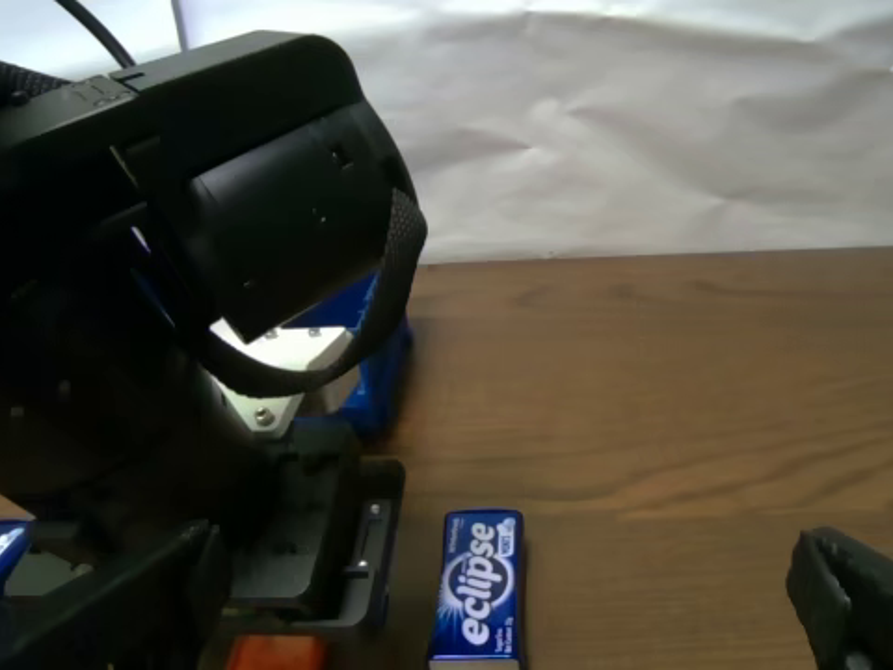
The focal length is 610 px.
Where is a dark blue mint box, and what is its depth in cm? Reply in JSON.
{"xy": [477, 639], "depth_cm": 24.2}
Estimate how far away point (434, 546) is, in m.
0.31
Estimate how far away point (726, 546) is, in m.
0.30
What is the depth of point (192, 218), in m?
0.13
